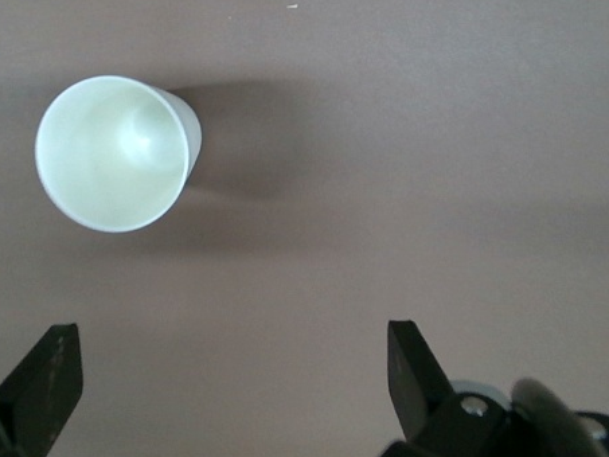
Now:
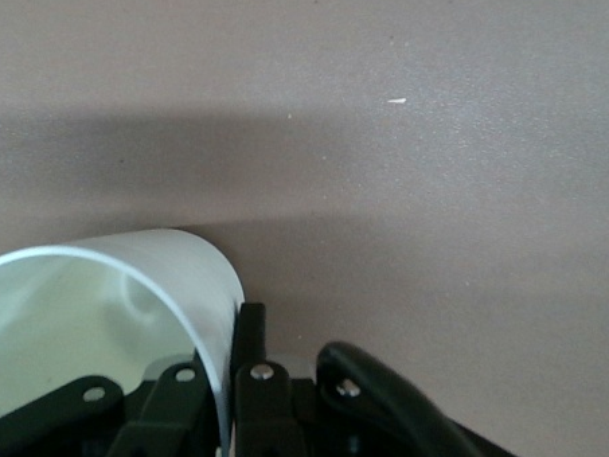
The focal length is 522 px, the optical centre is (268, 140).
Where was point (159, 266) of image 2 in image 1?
[155, 89]
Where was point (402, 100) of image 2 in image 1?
[295, 5]
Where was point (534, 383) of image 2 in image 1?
[374, 168]
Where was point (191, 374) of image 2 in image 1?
on the gripper
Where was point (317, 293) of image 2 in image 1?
[250, 122]
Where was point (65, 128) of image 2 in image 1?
[97, 30]
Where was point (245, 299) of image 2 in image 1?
[208, 127]
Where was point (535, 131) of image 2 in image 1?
[373, 21]
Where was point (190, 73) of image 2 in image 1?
out of view
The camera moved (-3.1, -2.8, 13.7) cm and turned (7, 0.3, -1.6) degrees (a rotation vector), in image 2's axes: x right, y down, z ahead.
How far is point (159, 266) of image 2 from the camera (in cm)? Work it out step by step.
Match in image 1: (155, 89)
Lens distortion: small
Without the rotation = (155, 89) rotated by (-7, -0.3, 1.6) degrees = (153, 150)
Disparity in y = 150 - 266 = -116 px
Pixels from centre = 150 - 140 = 10 px
Depth = (focal length * move down - pixels from centre * move ahead) / disparity = (522 * (-2.8) - 10 * 13.7) / (-116) = (-1461.6 - 137) / (-116) = -1598.6 / (-116) = 13.8 cm
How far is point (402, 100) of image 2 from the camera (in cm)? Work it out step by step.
Match in image 1: (295, 5)
Lens distortion: small
Without the rotation = (295, 5) rotated by (-7, -0.3, 1.6) degrees = (294, 72)
Disparity in x = 294 - 402 = -108 px
Pixels from centre = 294 - 268 = 26 px
Depth = (focal length * move right - pixels from centre * move ahead) / disparity = (522 * (-3.1) - 26 * 13.7) / (-108) = (-1618.2 - 356.2) / (-108) = -1974.4 / (-108) = 18.3 cm
